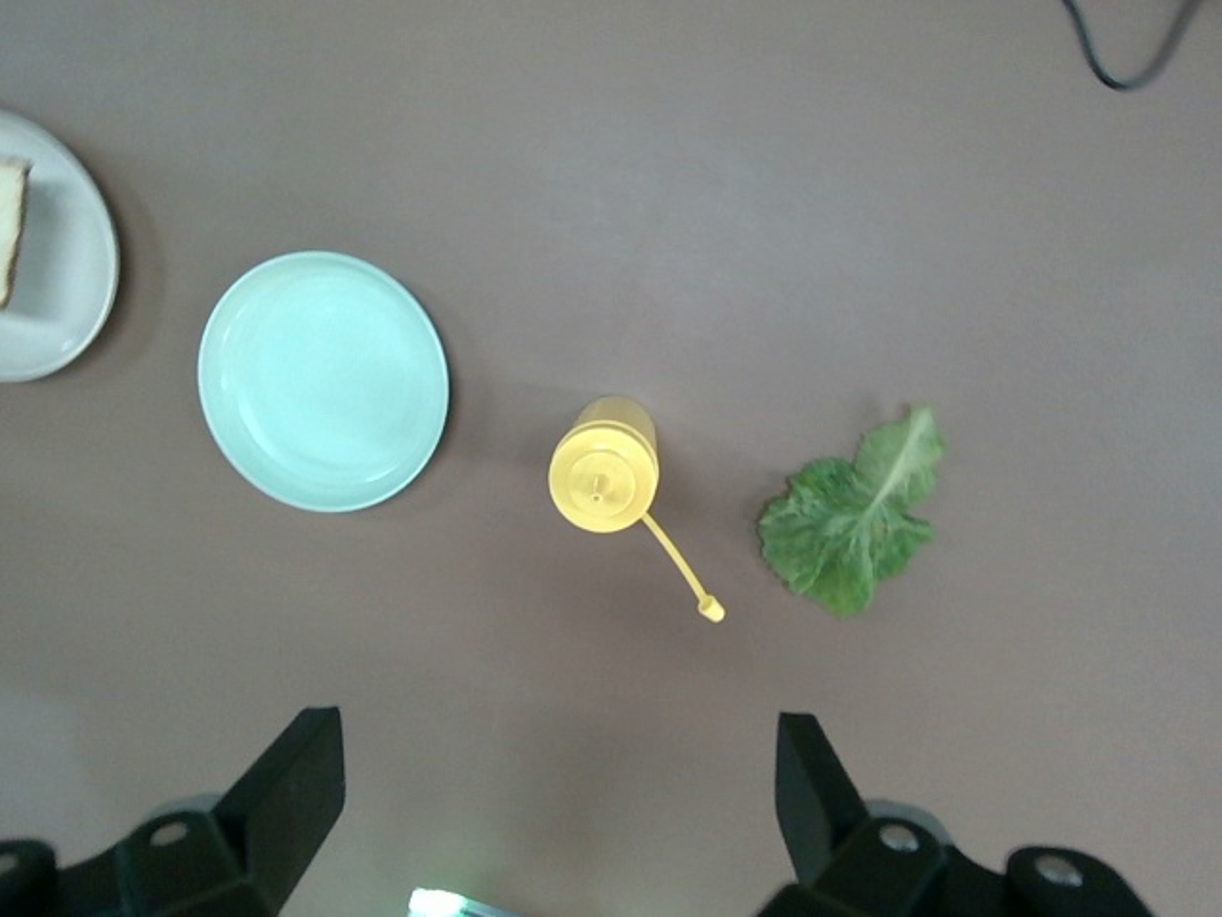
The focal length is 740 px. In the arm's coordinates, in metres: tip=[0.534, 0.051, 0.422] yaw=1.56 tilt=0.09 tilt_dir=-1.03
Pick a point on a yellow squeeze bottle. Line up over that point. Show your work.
Yellow squeeze bottle: at (604, 467)
Spot straight below the gripper: (625, 496)
Gap right in the picture ≈ -0.012 m
Gap up in the picture ≈ 0.016 m
Picture right, in the arm's axes = (cos(yaw), sin(yaw)) = (cos(1.56), sin(1.56)) = (0.011, 1.000)
Picture up, in the arm's axes = (-sin(yaw), cos(yaw)) = (-1.000, 0.011)
Move = gap right × picture right + gap up × picture up = -0.012 × (0.011, 1.000) + 0.016 × (-1.000, 0.011) = (-0.016, -0.012) m
New position = tip + move = (0.534, 0.051) + (-0.016, -0.012) = (0.518, 0.039) m
Length of the move = √((-0.016)² + (-0.012)²) = 0.02000 m
Lined up before moving (within 0.02 m)? 0.02000 ≥ 0.02, so no
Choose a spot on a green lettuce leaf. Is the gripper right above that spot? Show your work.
Green lettuce leaf: at (837, 533)
Spot straight below the gripper: (625, 496)
Gap right in the picture ≈ 0.154 m
Gap up in the picture ≈ -0.062 m
Picture right, in the arm's axes = (cos(yaw), sin(yaw)) = (cos(1.56), sin(1.56)) = (0.011, 1.000)
Picture up, in the arm's axes = (-sin(yaw), cos(yaw)) = (-1.000, 0.011)
Move = gap right × picture right + gap up × picture up = 0.154 × (0.011, 1.000) + (-0.062) × (-1.000, 0.011) = (0.064, 0.153) m
New position = tip + move = (0.534, 0.051) + (0.064, 0.153) = (0.598, 0.204) m
Length of the move = √(0.064² + 0.153²) = 0.166 m
Lined up (within 0.02 m)? 0.166 ≥ 0.02, so no
